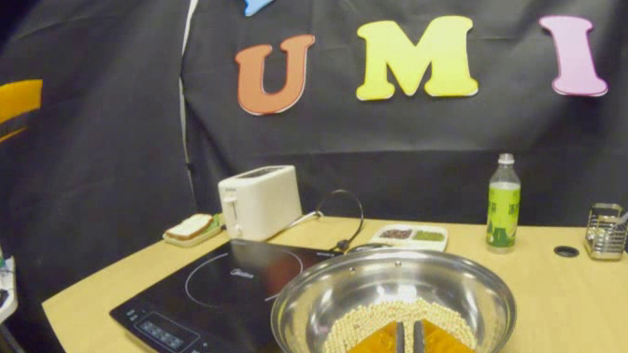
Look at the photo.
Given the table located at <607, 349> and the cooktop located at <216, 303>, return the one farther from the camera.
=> the cooktop
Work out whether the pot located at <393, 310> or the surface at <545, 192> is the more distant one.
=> the surface at <545, 192>
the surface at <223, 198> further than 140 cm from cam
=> no
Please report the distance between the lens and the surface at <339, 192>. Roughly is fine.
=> 92 cm
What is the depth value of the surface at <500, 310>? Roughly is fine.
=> 26 cm
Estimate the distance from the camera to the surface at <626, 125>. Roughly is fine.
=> 48 cm
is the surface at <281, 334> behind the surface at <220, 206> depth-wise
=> no
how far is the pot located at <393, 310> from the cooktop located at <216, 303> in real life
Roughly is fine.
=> 25 cm
